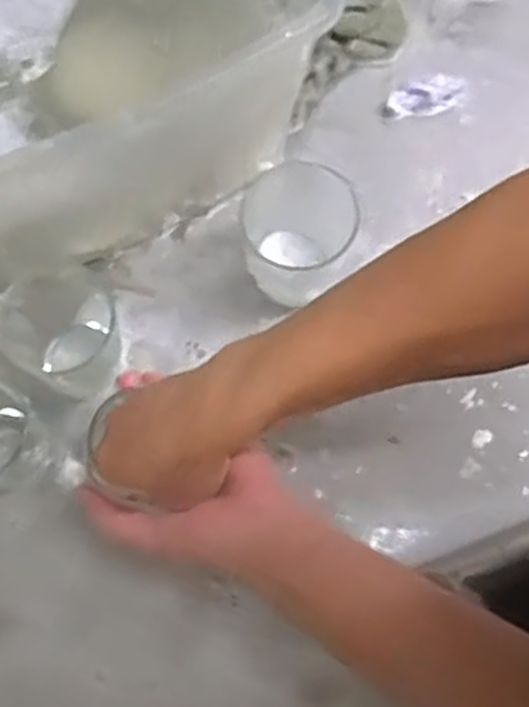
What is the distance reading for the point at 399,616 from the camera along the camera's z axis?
41.6 cm

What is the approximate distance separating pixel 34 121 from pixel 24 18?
0.07m

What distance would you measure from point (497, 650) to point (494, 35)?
1.672 feet

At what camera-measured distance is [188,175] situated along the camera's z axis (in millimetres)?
549

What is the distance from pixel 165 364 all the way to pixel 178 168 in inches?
5.84

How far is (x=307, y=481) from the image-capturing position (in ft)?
1.89

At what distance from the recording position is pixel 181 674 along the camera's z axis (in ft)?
1.74

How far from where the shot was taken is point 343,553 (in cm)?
44.2

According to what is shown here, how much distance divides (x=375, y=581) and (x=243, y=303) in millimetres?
267

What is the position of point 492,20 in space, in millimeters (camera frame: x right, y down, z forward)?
(185, -271, 697)

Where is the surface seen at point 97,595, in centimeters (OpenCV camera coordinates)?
(-12.0, 17.5, 55.0)

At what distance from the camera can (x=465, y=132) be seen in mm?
671

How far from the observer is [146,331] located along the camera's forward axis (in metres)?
0.60

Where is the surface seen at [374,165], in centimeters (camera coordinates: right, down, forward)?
(8.5, -14.6, 65.4)

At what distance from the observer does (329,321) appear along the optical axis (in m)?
0.38

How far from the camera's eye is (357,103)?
2.195 ft

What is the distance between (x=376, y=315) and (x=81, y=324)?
28.8 cm

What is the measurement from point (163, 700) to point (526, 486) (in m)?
0.30
